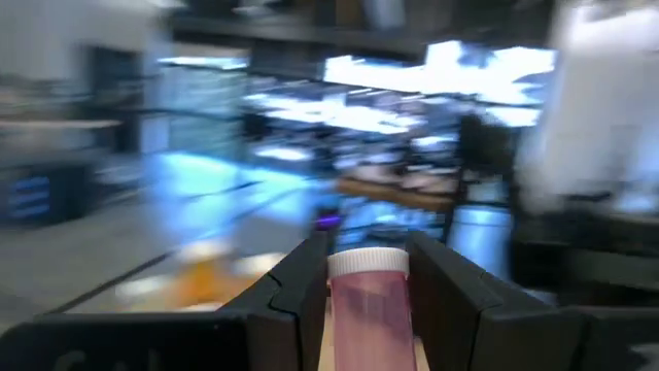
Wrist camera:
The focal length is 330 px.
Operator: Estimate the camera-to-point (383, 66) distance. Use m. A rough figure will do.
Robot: Around 4.0 m.
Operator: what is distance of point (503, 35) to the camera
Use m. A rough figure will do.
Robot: Around 3.8 m.
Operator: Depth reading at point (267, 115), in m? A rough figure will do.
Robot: Around 4.1 m.
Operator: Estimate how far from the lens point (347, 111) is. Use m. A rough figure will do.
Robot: Around 4.0 m.
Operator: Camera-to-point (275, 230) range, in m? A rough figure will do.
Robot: Around 3.2 m.
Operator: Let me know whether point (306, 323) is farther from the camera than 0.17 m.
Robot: No.
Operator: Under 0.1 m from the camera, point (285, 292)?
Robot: Yes.
